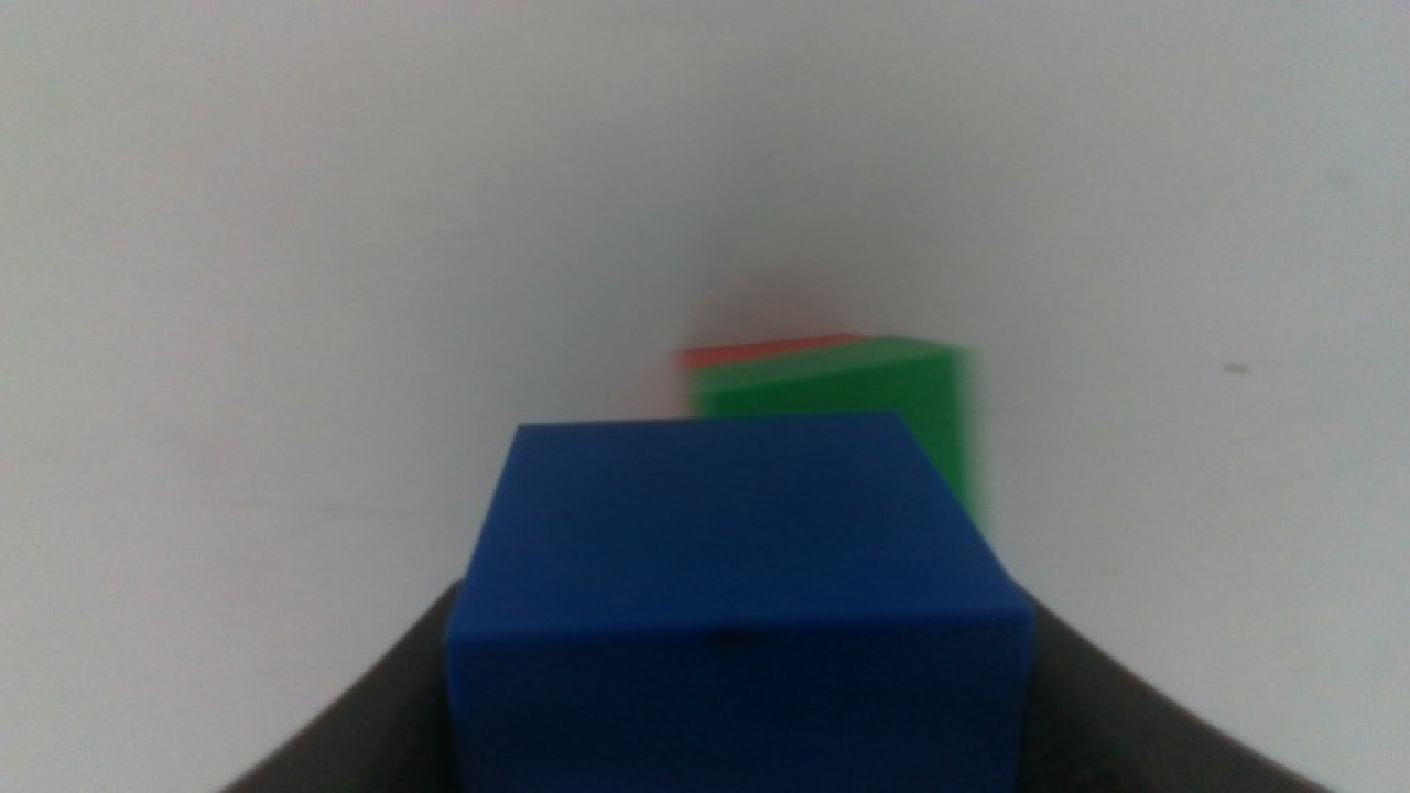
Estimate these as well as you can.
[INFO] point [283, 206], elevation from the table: 0 centimetres.
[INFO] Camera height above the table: 28 centimetres.
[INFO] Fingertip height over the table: 16 centimetres.
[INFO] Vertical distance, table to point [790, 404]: 9 centimetres.
